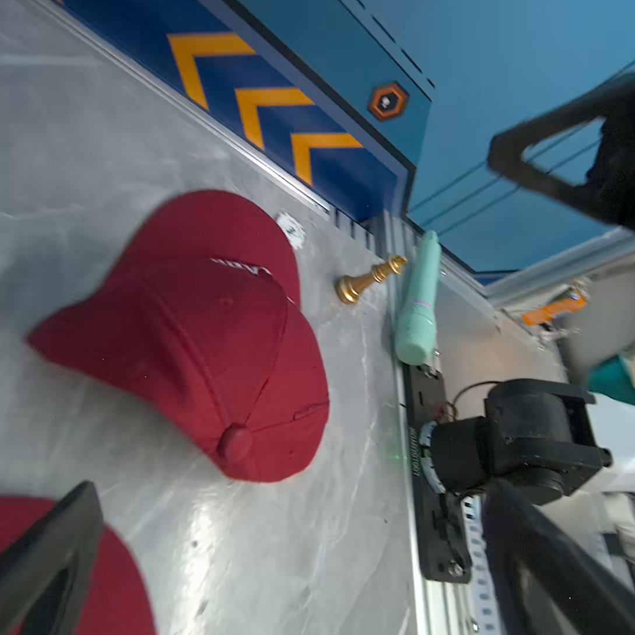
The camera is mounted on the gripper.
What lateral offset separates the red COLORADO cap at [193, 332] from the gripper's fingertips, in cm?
4.7 left
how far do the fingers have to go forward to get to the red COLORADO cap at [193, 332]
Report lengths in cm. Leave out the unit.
8.8
